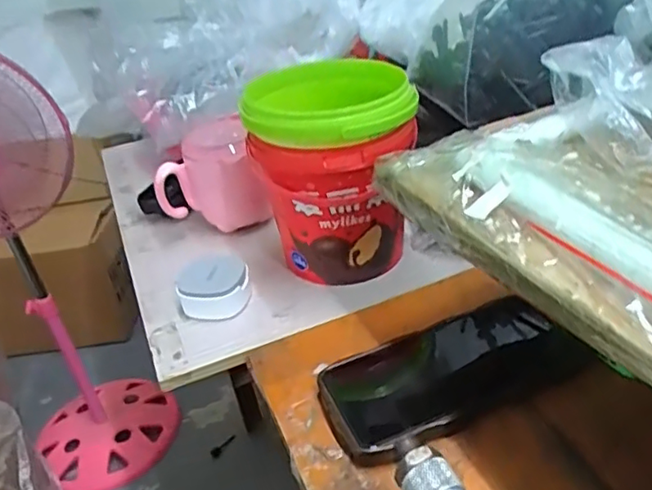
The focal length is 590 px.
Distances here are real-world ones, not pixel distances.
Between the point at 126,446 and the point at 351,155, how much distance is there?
3.584 feet

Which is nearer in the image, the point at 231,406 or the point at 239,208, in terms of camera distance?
the point at 239,208

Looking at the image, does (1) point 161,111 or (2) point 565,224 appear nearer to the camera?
(2) point 565,224

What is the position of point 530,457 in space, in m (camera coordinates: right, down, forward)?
(0.119, 0.124, 0.340)

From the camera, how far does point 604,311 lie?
0.758 ft

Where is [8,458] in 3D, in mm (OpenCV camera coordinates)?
(-381, 256, 738)

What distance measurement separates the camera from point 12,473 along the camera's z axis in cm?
73.5

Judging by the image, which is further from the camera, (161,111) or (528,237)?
(161,111)

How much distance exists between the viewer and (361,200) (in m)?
0.449

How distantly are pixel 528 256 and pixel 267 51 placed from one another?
0.494m

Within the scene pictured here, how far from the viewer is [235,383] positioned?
47.70 inches

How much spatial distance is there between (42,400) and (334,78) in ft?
4.253

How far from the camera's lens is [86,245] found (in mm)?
1494

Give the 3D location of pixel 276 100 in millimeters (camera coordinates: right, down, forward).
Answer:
(-41, -120, 499)

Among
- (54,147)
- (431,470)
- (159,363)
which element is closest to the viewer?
(431,470)

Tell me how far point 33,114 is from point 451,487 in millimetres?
935

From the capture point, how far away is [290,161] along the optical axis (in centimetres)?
43.4

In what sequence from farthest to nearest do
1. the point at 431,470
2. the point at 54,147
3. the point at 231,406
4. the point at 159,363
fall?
the point at 231,406
the point at 54,147
the point at 159,363
the point at 431,470

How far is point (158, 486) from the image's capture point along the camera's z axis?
1229mm

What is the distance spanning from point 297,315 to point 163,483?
0.916 m

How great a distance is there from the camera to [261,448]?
4.114 ft

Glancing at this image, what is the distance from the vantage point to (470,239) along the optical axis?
0.300m

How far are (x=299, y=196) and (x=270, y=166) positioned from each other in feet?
0.102
